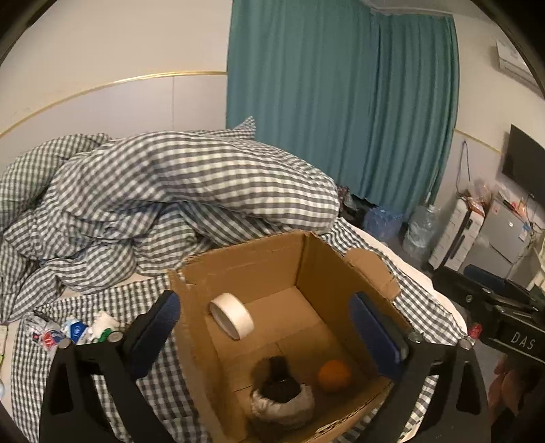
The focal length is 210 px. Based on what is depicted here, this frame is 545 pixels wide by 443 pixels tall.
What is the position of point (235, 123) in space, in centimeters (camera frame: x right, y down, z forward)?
(-19.5, -74.0, 127.7)

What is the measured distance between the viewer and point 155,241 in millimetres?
441

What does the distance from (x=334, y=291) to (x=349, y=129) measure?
6.514 ft

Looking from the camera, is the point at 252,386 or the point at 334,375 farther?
the point at 252,386

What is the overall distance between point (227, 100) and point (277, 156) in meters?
0.97

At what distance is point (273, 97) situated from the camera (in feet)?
4.25

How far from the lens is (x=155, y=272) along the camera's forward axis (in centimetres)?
45.7

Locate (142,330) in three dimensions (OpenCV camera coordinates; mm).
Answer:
(-54, 43, 75)

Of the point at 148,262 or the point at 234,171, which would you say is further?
the point at 148,262

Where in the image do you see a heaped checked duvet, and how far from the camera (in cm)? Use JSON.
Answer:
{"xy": [163, 190], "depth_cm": 38.1}

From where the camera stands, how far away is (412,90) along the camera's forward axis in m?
1.30

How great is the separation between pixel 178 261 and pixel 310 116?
1.62 m

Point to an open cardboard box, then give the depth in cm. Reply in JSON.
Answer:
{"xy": [238, 258], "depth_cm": 34.4}

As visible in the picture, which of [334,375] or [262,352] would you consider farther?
[262,352]

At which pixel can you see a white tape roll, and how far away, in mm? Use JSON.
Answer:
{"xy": [233, 315], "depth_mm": 305}

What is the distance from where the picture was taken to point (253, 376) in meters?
0.29

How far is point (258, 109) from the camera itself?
129.4 cm

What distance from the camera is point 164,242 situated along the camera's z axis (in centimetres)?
44.5

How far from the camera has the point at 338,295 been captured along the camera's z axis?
1.091ft

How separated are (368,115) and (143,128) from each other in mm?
2077
